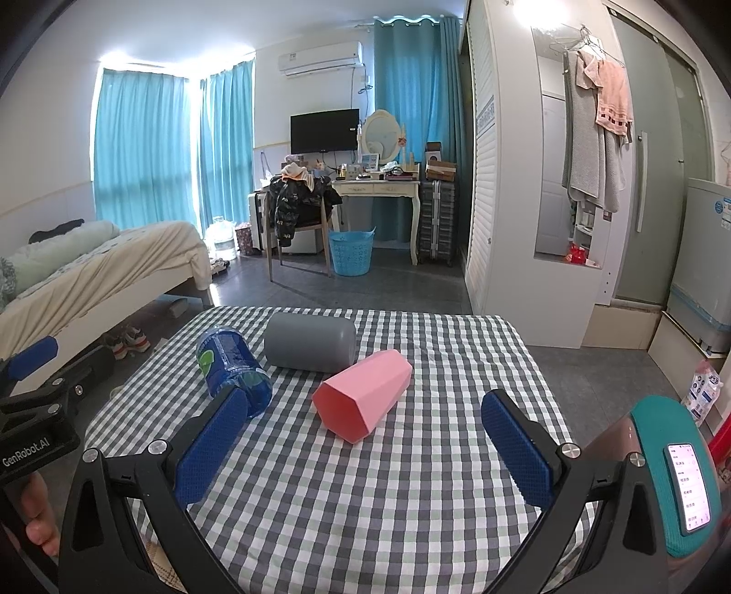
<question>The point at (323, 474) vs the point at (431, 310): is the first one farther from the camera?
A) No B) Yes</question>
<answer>A</answer>
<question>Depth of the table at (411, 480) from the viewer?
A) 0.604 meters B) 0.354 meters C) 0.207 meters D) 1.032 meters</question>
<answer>C</answer>
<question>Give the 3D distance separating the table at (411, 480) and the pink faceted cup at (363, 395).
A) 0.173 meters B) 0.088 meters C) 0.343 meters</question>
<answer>B</answer>
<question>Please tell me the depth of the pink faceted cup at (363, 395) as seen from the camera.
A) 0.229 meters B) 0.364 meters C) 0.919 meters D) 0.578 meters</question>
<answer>A</answer>
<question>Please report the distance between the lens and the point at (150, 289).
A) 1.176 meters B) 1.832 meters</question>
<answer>A</answer>
